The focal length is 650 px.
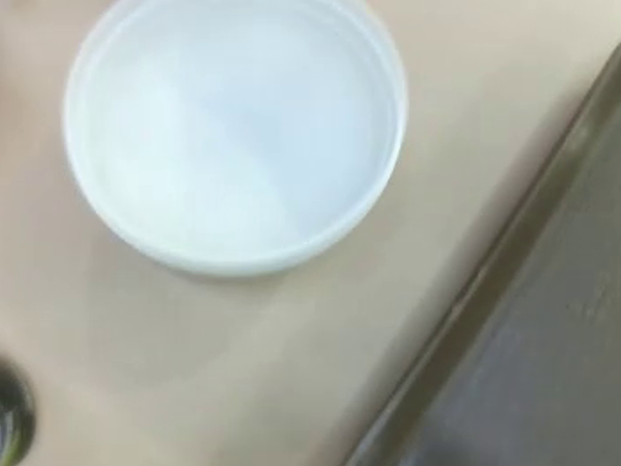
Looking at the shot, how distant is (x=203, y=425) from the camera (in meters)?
0.232

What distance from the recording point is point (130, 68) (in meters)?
0.226

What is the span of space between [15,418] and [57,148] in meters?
0.110

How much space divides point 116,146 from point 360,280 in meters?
0.104

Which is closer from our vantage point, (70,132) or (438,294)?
(70,132)

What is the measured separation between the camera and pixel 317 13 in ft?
0.744

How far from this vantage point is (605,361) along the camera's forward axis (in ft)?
0.784

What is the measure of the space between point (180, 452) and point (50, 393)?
5.6cm

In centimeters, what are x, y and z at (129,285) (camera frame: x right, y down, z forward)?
(-7.0, 1.9, 24.2)

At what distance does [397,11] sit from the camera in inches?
10.78

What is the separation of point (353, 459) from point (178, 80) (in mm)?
152

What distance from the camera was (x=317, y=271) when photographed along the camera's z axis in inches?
9.69

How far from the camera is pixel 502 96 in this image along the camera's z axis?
0.876ft

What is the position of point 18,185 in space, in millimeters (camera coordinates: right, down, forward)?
(-121, -22, 250)

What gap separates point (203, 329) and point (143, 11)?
0.120 m

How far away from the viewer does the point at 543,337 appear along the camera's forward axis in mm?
240

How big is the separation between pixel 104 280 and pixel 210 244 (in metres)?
0.045

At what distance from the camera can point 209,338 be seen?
0.785ft

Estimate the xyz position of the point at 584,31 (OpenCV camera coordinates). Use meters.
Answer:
(0.127, -0.099, 0.277)
